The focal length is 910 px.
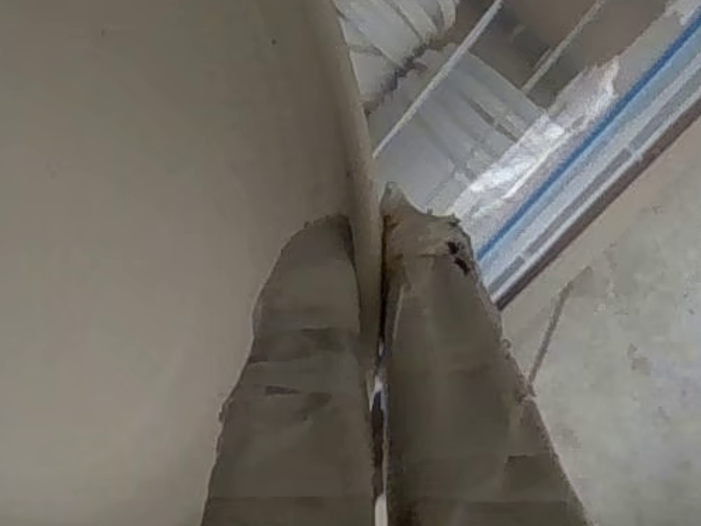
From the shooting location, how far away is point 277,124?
0.474ft

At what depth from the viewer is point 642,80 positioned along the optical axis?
0.32 meters

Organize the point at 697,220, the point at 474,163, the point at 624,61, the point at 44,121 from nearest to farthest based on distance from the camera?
the point at 44,121, the point at 624,61, the point at 474,163, the point at 697,220

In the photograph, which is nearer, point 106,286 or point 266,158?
point 266,158

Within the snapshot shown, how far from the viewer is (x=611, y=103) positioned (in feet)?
1.07

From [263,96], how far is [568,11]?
0.21 metres

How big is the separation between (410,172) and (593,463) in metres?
0.39

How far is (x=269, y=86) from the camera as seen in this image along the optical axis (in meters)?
0.14

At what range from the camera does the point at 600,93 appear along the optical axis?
0.33m

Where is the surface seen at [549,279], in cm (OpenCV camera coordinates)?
(12.1, 1.1, 56.4)

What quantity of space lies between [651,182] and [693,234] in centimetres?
12.3

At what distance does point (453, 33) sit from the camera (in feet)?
1.25

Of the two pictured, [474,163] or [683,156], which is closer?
[474,163]

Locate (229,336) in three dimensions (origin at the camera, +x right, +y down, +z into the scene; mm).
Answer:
(-22, 14, 163)

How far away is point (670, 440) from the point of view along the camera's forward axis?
2.134 feet

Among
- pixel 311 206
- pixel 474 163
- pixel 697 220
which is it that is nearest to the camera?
pixel 311 206

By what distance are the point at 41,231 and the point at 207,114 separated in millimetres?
49

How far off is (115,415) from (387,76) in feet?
0.80

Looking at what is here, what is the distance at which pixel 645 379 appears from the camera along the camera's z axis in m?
0.65

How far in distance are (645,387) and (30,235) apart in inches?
21.81

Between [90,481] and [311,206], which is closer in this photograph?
[311,206]

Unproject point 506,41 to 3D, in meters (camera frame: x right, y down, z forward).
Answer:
(0.056, -0.080, 0.336)

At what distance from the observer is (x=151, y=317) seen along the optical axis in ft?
0.56
